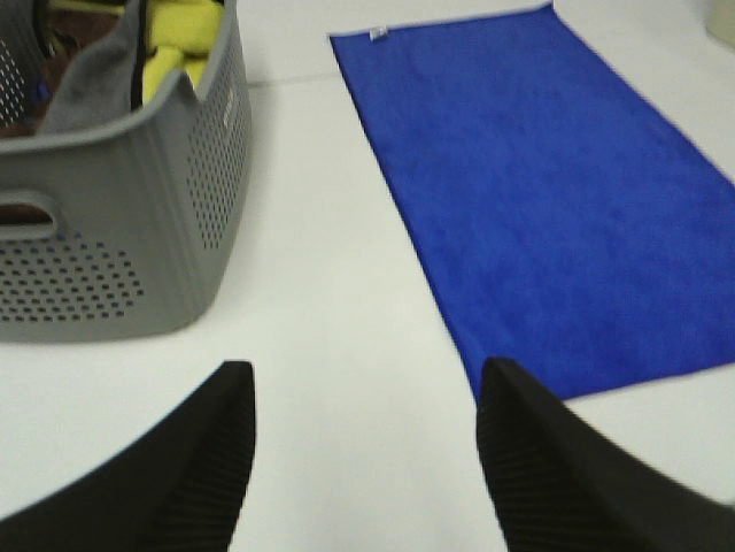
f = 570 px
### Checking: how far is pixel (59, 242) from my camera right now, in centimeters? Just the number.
35.6

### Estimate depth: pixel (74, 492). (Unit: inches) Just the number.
2.8

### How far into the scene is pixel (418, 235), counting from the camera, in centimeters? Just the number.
52.3

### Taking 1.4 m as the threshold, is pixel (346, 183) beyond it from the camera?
No

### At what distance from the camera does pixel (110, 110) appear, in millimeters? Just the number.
468

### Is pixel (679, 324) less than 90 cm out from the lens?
Yes

